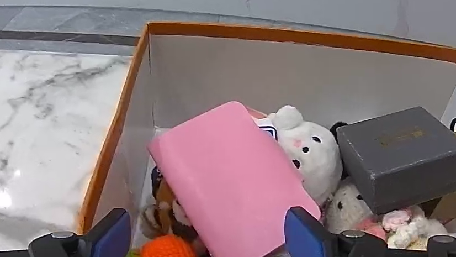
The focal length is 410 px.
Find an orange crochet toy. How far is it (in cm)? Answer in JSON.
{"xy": [168, 252], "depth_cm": 24.4}
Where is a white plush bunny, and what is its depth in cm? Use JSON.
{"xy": [311, 147], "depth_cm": 29.3}
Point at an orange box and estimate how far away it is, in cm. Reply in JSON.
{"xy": [120, 136], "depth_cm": 25.2}
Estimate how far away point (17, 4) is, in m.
1.507
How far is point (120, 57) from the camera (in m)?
0.502
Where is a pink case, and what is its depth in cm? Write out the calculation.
Location: (228, 183)
Edges: (184, 213), (285, 154)
Size in pixels = sqrt((285 - 184)**2 + (213 - 154)**2) = 117 px
Real size ~ 7.5 cm
Depth = focal length * real size / size in pixels = 410 * 7.5 / 117 = 26.3 cm
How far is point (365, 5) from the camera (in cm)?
136.8
